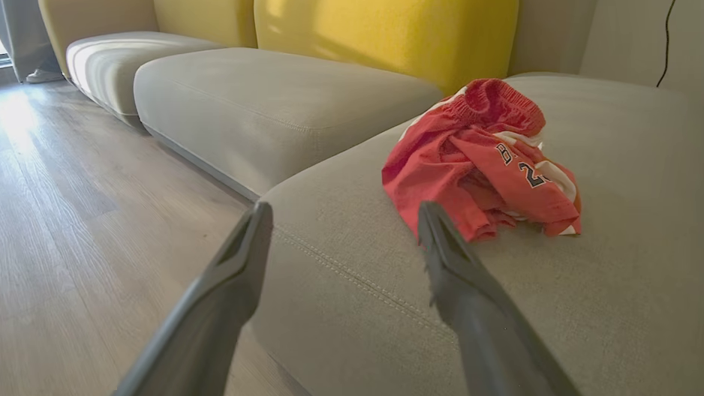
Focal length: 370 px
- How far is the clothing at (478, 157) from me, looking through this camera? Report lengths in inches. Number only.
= 14.7
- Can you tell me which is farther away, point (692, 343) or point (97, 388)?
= point (97, 388)
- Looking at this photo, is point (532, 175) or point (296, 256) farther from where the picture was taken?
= point (296, 256)
